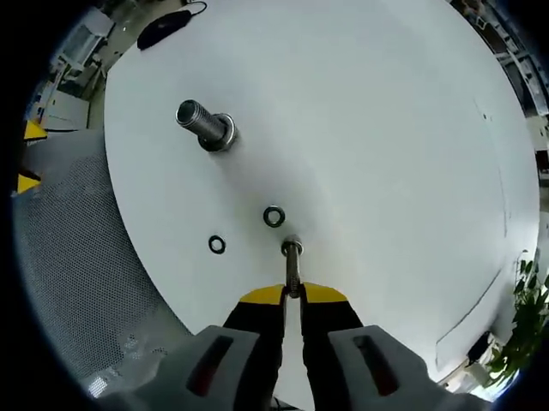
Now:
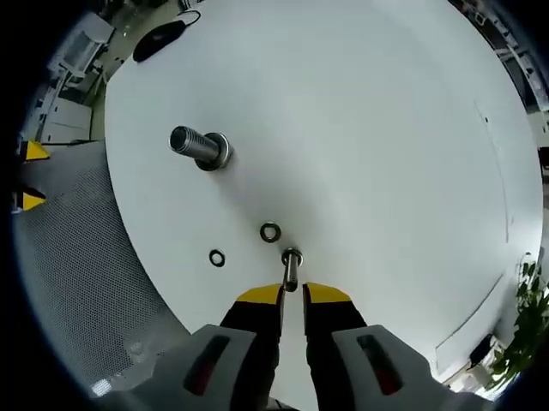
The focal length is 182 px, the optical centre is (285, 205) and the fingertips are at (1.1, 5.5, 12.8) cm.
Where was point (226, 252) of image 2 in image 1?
[226, 239]
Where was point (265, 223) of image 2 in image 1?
[269, 206]
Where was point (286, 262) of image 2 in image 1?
[286, 253]
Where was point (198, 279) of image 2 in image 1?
[196, 268]
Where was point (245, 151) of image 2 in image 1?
[250, 133]
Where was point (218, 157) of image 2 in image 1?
[223, 137]
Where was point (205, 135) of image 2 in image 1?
[212, 115]
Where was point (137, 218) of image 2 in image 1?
[134, 203]
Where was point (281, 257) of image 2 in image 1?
[281, 247]
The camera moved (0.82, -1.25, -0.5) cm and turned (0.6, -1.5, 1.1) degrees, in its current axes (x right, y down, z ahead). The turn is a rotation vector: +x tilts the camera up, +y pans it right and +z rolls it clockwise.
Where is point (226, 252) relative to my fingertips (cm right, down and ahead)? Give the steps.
In image 1: (226, 239)
Lens distortion: too large to triangulate
Estimated depth ≈ 17.3 cm
Right of the camera ≈ -6.0 cm
Down from the camera ≈ 4.9 cm
From the fingertips = (right, down, depth) - fingertips = (-6.0, 4.9, 17.3) - (1.1, 5.5, 12.8) = (-7.1, -0.6, 4.5) cm
Is that point where the fingertips would close? no
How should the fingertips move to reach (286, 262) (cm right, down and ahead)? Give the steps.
In image 1: (286, 253)
Lens distortion: too large to triangulate
Estimated depth ≈ 15.7 cm
Right of the camera ≈ 0.1 cm
Down from the camera ≈ 5.2 cm
From the fingertips = (right, down, depth) - fingertips = (0.1, 5.2, 15.7) - (1.1, 5.5, 12.8) = (-1.0, -0.3, 2.9) cm
Is that point where the fingertips would close? no
